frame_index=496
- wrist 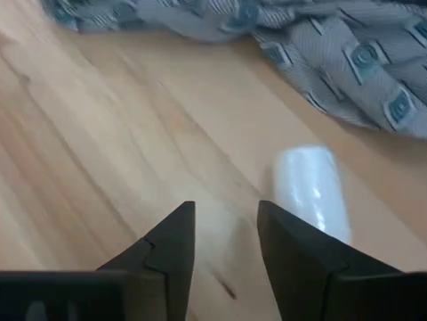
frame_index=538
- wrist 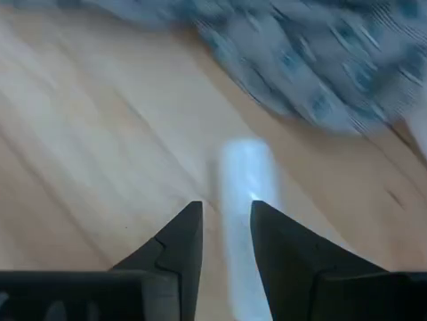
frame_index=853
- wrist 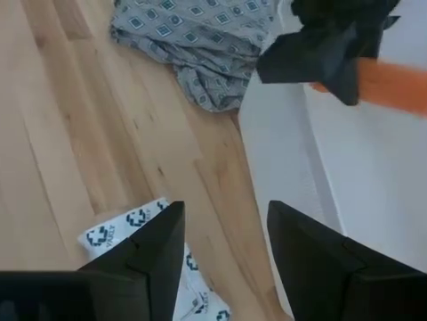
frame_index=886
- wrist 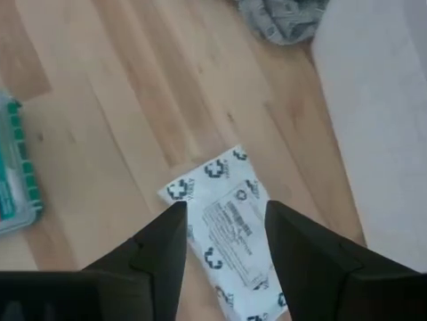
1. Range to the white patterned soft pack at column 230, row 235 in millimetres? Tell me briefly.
Approximately 309 mm.
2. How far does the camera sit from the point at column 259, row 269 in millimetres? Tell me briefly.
It's roughly 311 mm from the lens.
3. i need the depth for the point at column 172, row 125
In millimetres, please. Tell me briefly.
Maybe 368 mm.
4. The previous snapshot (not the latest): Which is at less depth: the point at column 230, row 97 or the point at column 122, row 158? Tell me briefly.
That would be the point at column 122, row 158.
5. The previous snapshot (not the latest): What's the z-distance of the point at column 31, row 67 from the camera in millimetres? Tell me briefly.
387 mm from the camera.
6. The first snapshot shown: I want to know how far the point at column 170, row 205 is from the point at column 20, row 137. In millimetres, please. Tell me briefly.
Best guess: 75 mm.
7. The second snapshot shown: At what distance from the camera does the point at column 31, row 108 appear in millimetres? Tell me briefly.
I'd estimate 133 mm.
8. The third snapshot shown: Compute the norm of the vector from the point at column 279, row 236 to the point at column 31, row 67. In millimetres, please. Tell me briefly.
About 430 mm, straight-line.
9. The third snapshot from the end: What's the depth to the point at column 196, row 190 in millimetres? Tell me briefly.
Maybe 146 mm.
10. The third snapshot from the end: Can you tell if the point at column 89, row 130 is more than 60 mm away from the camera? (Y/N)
Y.
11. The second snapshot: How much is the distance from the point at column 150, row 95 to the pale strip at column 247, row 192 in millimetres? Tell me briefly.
73 mm
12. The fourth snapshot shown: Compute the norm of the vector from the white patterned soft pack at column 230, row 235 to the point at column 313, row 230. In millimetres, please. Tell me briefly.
Around 238 mm, point to point.
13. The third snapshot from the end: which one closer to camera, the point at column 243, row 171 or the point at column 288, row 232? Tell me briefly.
The point at column 288, row 232 is closest.
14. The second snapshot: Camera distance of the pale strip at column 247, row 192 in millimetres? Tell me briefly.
152 mm, roughly.
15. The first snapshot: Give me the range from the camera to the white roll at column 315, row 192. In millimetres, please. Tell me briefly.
112 mm or so.
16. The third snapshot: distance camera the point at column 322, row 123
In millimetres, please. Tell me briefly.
It's roughly 511 mm from the lens.
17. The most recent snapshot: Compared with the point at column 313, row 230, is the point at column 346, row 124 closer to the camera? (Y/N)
N.
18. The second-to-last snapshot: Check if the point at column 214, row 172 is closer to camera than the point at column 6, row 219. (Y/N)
N.
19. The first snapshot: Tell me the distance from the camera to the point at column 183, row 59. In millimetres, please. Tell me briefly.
About 155 mm.
